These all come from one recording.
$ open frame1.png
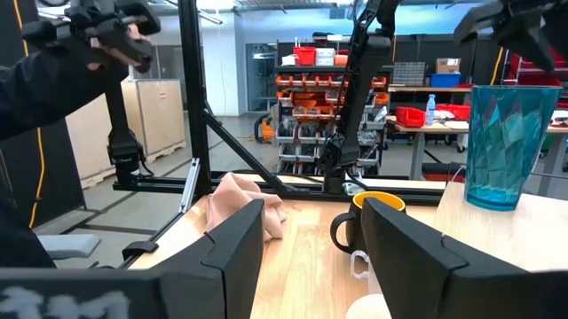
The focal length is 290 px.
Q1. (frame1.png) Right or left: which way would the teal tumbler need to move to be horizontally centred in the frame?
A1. Left

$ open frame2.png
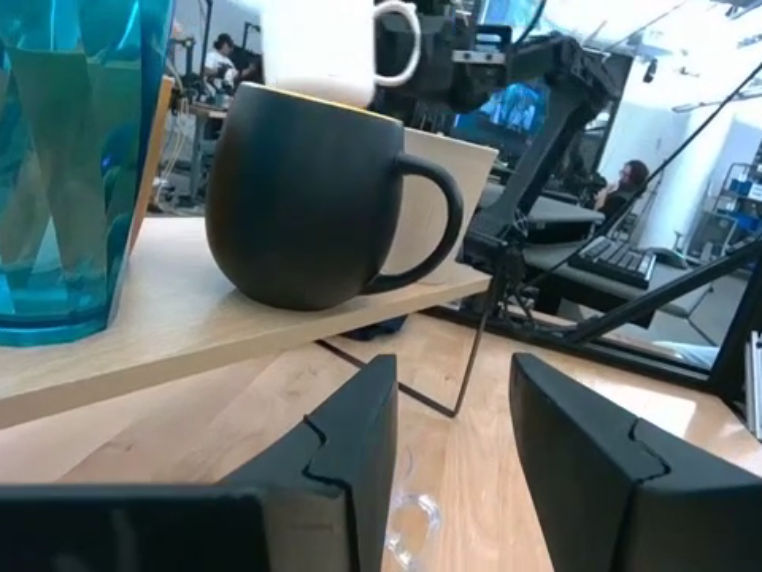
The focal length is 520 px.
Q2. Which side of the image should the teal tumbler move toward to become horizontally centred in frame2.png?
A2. Right

